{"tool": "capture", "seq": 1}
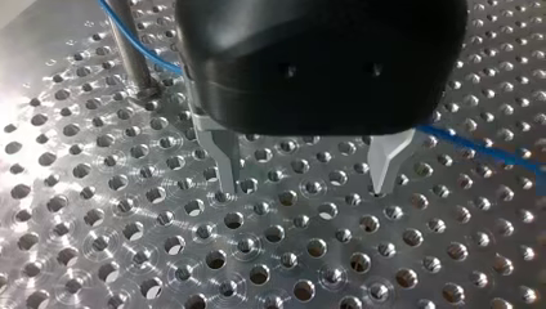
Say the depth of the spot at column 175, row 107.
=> I'd estimate 8.7 inches.
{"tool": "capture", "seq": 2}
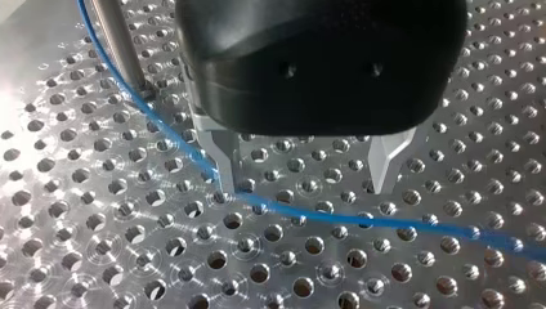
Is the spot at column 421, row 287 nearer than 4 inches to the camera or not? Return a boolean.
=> false
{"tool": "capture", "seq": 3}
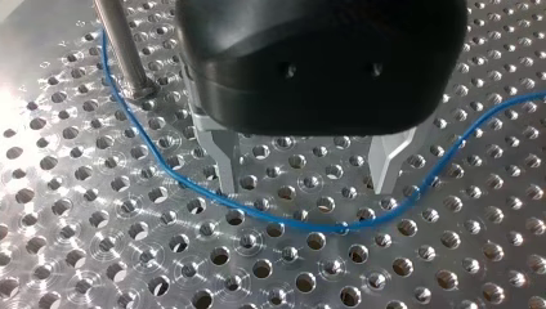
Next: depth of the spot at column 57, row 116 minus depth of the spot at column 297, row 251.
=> Roughly 1.4 inches.
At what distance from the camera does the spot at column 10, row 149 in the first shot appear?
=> Its depth is about 7.9 inches.
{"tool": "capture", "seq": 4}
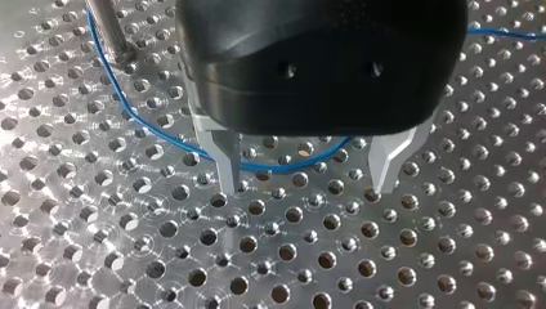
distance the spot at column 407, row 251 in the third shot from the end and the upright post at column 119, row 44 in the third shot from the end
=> Around 6.8 inches.
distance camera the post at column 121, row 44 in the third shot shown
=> 7.7 inches or so.
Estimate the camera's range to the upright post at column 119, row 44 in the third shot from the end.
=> Estimated at 7.7 inches.
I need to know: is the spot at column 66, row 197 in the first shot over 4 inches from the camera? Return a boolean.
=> true
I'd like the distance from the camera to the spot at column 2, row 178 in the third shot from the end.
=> Depth: 7.7 inches.
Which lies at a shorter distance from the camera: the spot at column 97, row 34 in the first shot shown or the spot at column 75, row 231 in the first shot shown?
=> Looks like the spot at column 75, row 231 in the first shot shown.
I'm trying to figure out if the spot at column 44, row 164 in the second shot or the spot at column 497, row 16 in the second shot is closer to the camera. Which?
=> The spot at column 44, row 164 in the second shot, it seems.
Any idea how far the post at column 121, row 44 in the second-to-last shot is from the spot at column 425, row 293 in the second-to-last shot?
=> My estimate is 7.4 inches.
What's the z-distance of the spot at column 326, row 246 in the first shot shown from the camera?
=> The camera is 7.0 inches from the spot at column 326, row 246 in the first shot shown.
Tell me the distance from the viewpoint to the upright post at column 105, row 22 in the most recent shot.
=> Approximately 8.3 inches.
